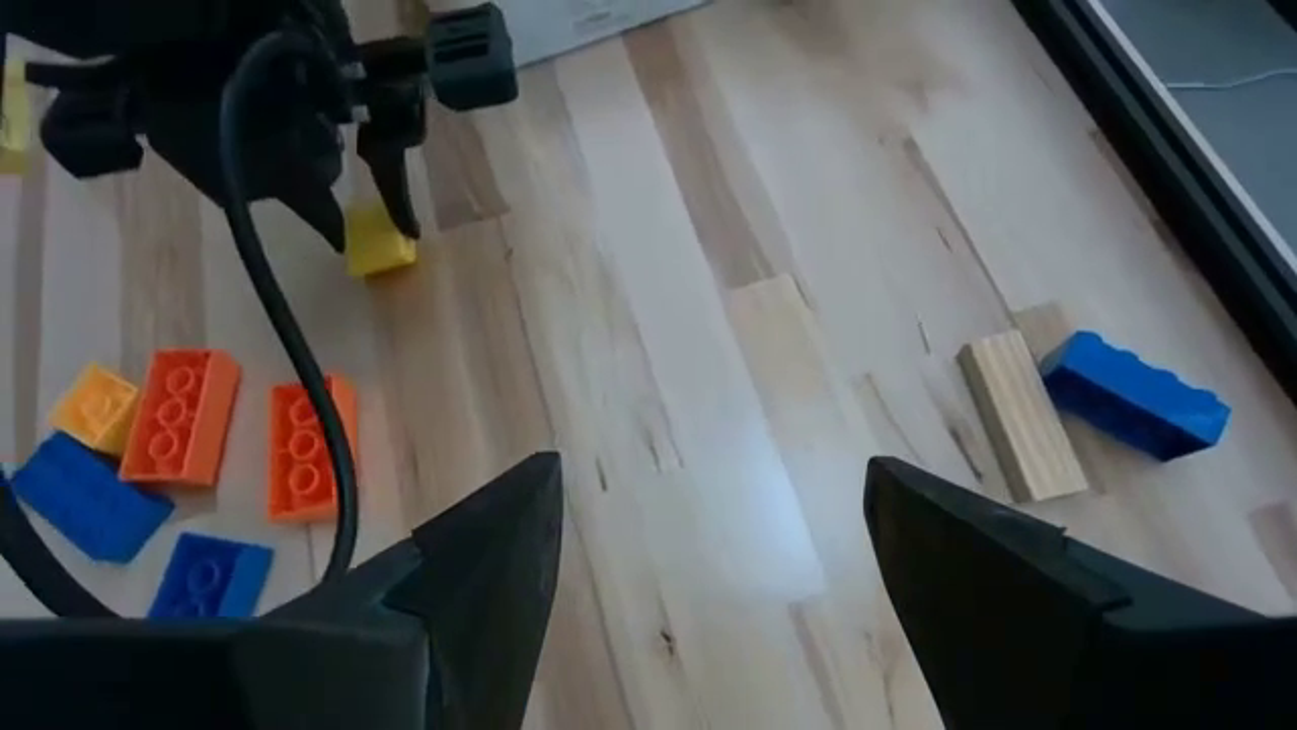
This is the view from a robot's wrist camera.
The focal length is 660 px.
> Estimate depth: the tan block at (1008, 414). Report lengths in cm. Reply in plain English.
The range from the camera to the tan block at (1008, 414) is 29 centimeters.
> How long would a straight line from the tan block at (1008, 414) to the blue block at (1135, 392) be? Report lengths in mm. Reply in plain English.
From the tan block at (1008, 414) to the blue block at (1135, 392) it is 49 millimeters.
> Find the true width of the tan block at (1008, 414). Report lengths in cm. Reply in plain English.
Width-wise, the tan block at (1008, 414) comes in at 3 centimeters.
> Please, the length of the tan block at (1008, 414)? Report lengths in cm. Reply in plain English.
The true length of the tan block at (1008, 414), not its pixel size, is 7 centimeters.
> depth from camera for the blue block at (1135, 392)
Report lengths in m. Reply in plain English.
The distance from the camera to the blue block at (1135, 392) is 0.27 meters.
